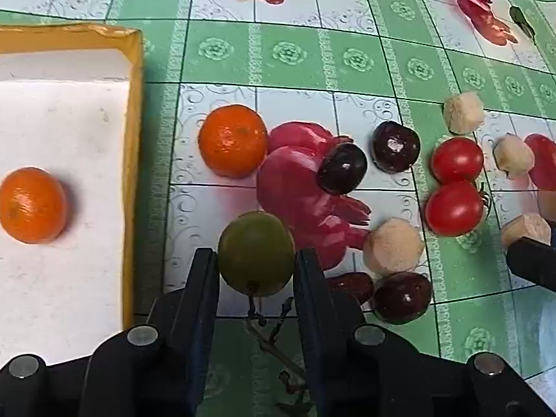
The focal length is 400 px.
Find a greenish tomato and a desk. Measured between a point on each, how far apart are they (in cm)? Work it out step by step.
Greenish tomato: pixel (257, 253), depth ≈ 11.9 cm
Desk: pixel (286, 50), depth ≈ 26.1 cm
Offset across the image ≈ 10.4 cm
Depth offset = 26.1 - 11.9 = 14.2 cm
Distance = sqrt(offset across the image^2 + depth offset^2) = sqrt(10.4^2 + 14.2^2) = 17.6 cm
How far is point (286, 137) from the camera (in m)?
0.23
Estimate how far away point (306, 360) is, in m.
0.08
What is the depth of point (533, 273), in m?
0.14
